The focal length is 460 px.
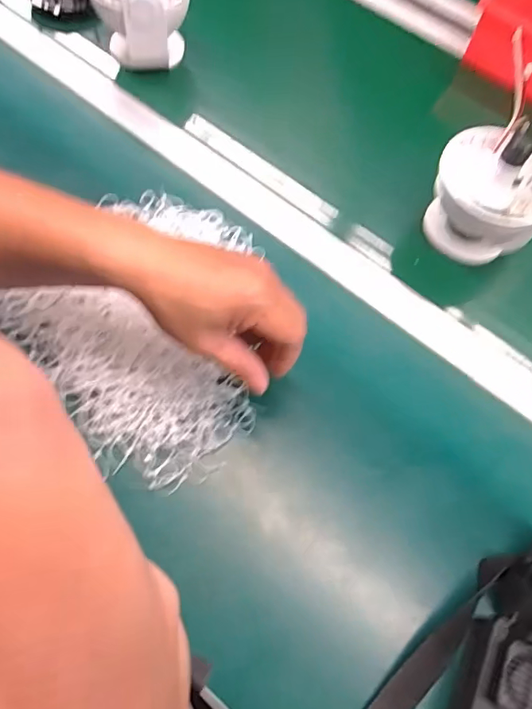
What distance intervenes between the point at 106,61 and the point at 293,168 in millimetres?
387

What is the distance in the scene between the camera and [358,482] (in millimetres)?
430

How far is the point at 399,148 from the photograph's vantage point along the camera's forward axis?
32.29 inches

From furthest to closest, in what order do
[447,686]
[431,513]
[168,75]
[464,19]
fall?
[464,19]
[168,75]
[431,513]
[447,686]

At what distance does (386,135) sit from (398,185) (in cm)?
8.7

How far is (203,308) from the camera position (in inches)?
11.31

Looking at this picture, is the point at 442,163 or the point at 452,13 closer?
the point at 442,163

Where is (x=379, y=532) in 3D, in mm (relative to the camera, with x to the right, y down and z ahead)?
(103, 161, 408)

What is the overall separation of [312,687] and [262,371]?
0.259 m

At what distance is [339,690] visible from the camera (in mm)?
347

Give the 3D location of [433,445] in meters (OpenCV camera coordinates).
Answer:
(0.153, 0.084, 0.419)

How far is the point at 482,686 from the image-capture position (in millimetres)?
294

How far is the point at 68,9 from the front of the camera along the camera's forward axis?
0.617 metres

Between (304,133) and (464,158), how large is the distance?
44.2cm

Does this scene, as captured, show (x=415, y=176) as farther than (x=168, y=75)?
Yes

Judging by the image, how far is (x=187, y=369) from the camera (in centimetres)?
38.9

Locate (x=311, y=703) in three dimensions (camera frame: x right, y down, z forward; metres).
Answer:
(0.036, 0.275, 0.347)

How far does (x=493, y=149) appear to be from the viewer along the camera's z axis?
1.628ft

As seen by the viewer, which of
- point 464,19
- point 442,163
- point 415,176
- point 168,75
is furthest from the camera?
point 415,176

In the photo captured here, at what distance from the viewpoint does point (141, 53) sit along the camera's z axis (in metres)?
0.577

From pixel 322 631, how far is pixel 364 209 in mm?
753

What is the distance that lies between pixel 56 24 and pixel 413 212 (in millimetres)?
625

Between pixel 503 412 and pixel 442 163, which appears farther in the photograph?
pixel 442 163
